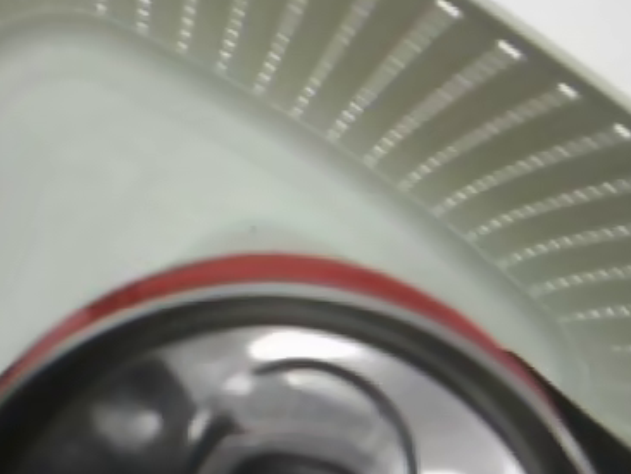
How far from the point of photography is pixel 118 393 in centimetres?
7.5

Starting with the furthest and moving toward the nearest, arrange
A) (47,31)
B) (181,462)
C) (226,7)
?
1. (47,31)
2. (226,7)
3. (181,462)

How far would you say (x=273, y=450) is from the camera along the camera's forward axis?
0.239 ft

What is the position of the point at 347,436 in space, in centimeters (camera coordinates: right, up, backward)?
(0.3, -1.8, -7.4)

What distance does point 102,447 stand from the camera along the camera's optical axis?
74mm

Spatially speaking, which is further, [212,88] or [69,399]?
[212,88]

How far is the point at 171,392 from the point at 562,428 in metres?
0.04

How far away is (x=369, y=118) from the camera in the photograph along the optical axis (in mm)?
184

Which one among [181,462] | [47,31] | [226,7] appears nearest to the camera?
[181,462]

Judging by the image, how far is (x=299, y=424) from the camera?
0.07m

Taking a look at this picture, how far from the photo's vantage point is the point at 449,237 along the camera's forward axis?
0.684 feet

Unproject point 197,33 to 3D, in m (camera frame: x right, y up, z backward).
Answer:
(-0.026, 0.044, -0.184)

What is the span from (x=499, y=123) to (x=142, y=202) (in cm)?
8.7

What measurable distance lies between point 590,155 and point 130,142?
0.10m

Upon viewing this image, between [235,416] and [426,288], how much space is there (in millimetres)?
140

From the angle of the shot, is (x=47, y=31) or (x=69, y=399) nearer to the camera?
(x=69, y=399)

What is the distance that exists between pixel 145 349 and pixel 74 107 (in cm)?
13.4

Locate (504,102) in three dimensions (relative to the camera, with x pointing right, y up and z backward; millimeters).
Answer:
(34, 24, -154)

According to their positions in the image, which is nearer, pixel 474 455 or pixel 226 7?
pixel 474 455

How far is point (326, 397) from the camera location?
0.08 meters

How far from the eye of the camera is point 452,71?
0.15 meters

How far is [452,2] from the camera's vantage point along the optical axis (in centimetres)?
13.5

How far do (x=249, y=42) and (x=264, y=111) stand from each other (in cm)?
2.5
